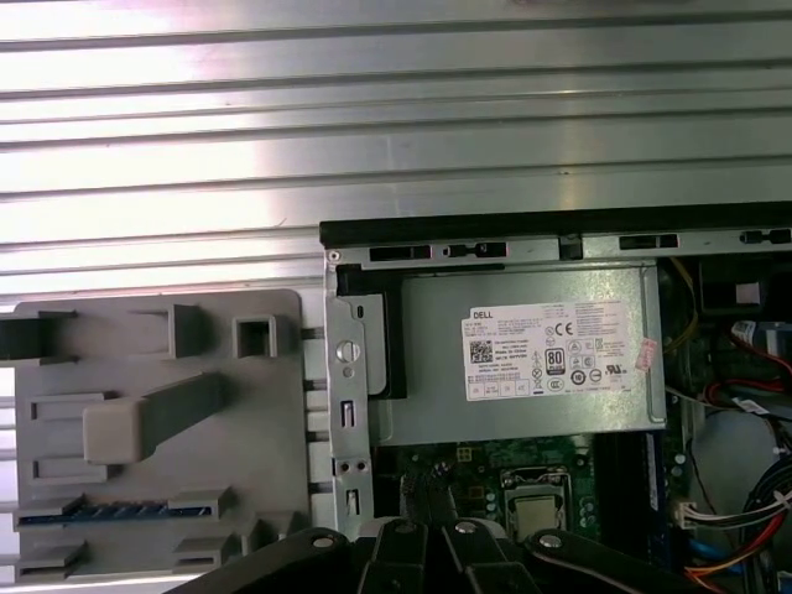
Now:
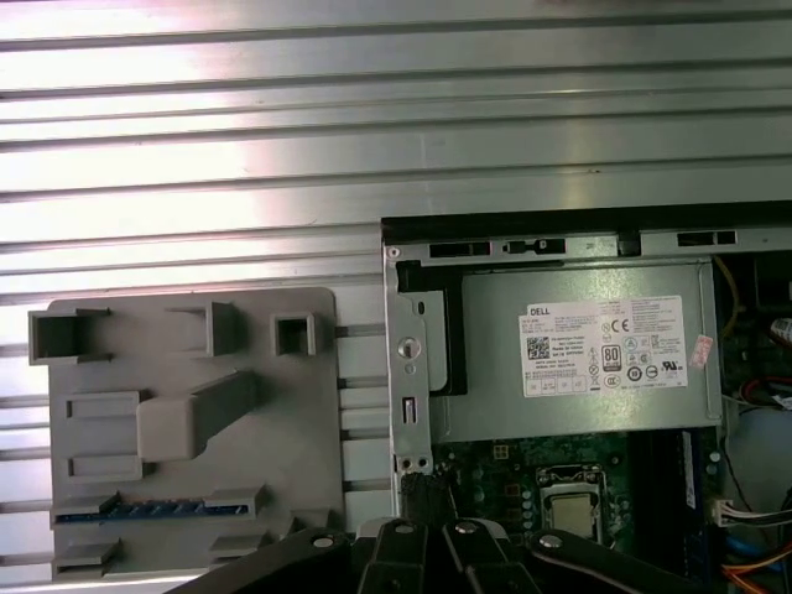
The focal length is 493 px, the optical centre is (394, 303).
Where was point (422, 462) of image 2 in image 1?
[361, 465]
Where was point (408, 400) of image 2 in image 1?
[347, 403]
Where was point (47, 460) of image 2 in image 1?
[14, 462]
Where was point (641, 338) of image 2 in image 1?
[585, 341]
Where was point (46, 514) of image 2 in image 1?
[9, 516]
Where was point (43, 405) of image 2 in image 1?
[12, 407]
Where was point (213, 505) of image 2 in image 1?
[176, 507]
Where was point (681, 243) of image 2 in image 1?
[622, 246]
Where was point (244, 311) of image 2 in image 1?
[209, 313]
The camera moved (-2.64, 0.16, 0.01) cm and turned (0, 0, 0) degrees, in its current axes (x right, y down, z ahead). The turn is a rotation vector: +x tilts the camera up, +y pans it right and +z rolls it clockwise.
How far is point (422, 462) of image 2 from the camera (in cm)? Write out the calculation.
Match in image 1: (361, 465)
Lens distortion: small
Without the rotation = (361, 465) rotated by (0, 0, 0) degrees = (361, 465)
Parallax in x = 361 - 422 = -61 px
Pixels from centre = 361 - 394 = -33 px
Depth = (focal length * move right - pixels from centre * move ahead) / parallax = (493 * (-2.64) - (-33) * 0.01) / (-61) = (-1301.52 - (-0.33)) / (-61) = -1301.19 / (-61) = 21.3 cm
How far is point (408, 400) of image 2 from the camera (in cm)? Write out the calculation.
Match in image 1: (347, 403)
Lens distortion: small
Without the rotation = (347, 403) rotated by (0, 0, 0) degrees = (347, 403)
Parallax in x = 347 - 408 = -61 px
Pixels from centre = 347 - 394 = -47 px
Depth = (focal length * move right - pixels from centre * move ahead) / parallax = (493 * (-2.64) - (-47) * 0.01) / (-61) = (-1301.52 - (-0.47)) / (-61) = -1301.05 / (-61) = 21.3 cm
